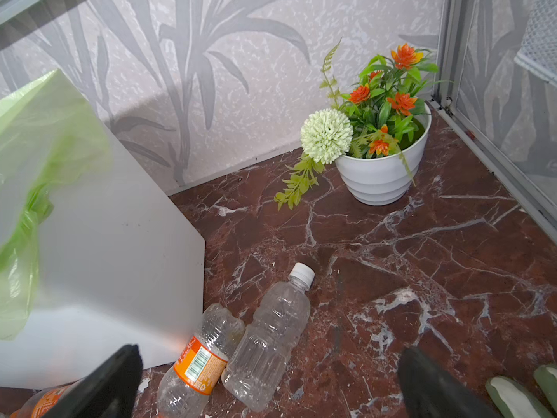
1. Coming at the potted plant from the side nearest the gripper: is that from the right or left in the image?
Left.
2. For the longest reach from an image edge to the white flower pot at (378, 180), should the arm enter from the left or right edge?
Left.
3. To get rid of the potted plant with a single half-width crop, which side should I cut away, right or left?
Right.
